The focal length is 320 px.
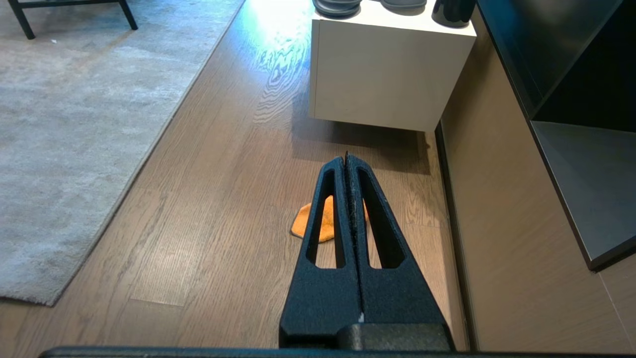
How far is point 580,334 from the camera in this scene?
15.93 inches

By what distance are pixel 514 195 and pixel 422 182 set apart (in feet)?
1.247

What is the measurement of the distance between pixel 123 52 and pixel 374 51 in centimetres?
109.3

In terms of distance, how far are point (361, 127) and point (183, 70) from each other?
737mm

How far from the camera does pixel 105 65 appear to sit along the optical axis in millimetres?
1235

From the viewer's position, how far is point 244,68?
128.2 centimetres

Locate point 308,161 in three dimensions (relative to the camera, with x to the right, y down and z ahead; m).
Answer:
(-0.027, -0.055, 0.993)

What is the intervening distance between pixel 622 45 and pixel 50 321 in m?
1.159

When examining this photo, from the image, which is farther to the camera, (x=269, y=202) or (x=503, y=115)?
(x=269, y=202)

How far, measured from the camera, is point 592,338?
386 mm

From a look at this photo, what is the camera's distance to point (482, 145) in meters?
0.742

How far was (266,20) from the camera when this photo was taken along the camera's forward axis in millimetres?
1542

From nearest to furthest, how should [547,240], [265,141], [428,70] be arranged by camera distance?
1. [547,240]
2. [428,70]
3. [265,141]

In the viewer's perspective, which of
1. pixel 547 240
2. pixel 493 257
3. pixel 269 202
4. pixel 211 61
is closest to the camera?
pixel 547 240

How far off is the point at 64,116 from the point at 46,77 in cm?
26.3

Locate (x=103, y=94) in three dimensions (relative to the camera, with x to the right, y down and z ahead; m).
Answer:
(-0.764, -0.301, 1.130)

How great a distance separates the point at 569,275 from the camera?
0.437 metres

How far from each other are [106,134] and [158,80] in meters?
0.307

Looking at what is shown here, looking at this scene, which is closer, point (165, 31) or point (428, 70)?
point (428, 70)

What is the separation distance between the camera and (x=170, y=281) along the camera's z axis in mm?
739

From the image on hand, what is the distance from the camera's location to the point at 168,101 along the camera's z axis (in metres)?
1.129

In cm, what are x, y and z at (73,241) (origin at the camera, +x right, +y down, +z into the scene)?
(-59.9, 15.5, 77.5)

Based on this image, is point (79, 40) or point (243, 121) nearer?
point (243, 121)
